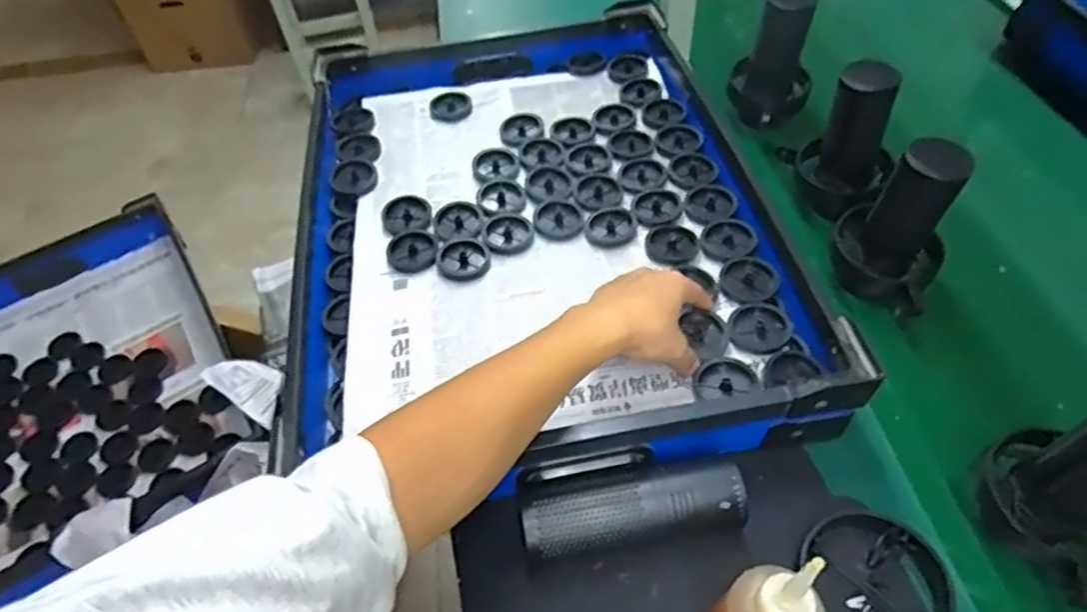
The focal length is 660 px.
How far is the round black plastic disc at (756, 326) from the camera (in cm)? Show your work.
Opposite edges: (728, 330), (792, 330)
Real span ≈ 5.7 cm
Apparent span = 792 − 728 = 64 px
Distance = focal length × real span / apparent span = 660 × 5.7 / 64 = 58.8 cm
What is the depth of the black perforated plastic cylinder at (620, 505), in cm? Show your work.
Opposite edges: (522, 529), (746, 488)
Real span ≈ 17.2 cm
Apparent span = √((746 − 522)² + (529 − 488)²) = 228 px
Distance = focal length × real span / apparent span = 660 × 17.2 / 228 = 49.8 cm
